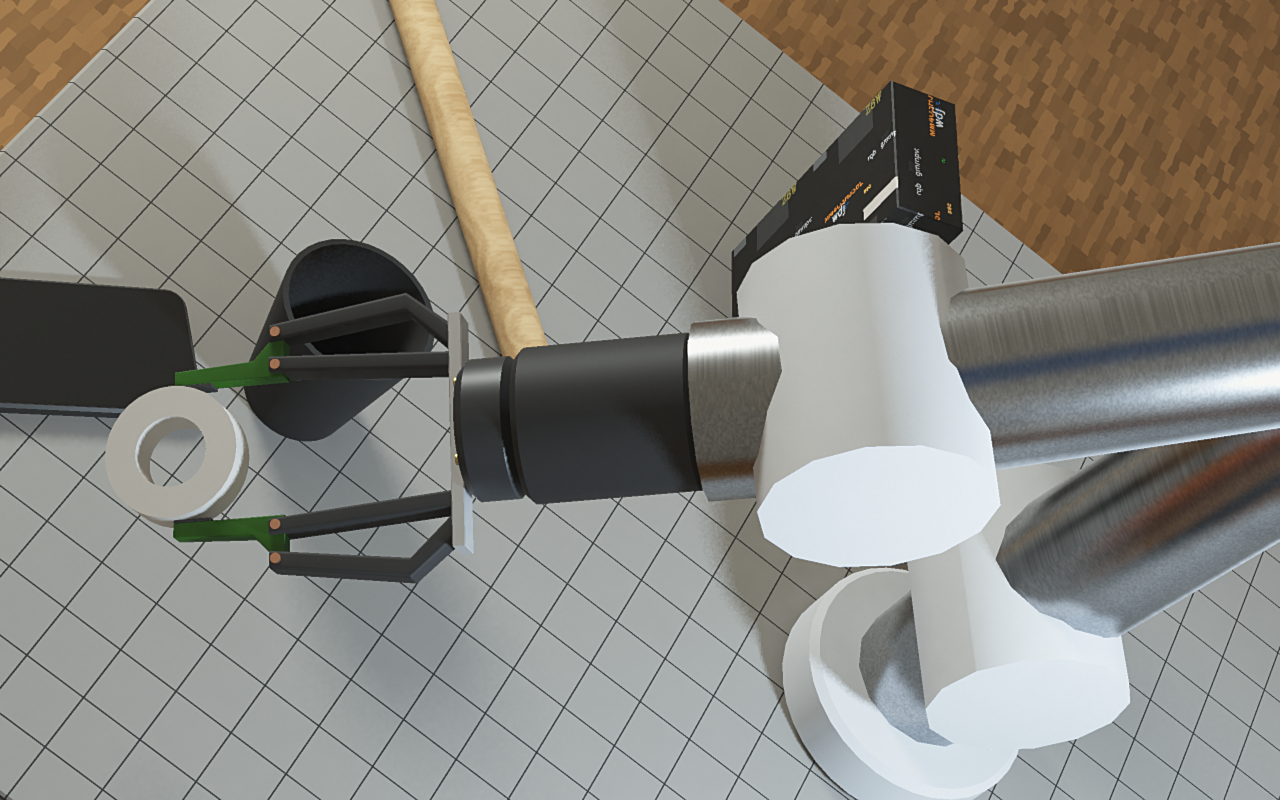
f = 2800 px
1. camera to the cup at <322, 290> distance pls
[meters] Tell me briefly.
The cup at <322, 290> sits about 1.38 m away.
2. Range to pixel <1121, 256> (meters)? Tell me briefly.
That's 2.95 m.
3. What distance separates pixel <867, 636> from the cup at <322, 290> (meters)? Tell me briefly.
I'd say 0.33 m.
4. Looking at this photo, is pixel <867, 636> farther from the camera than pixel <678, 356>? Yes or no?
yes
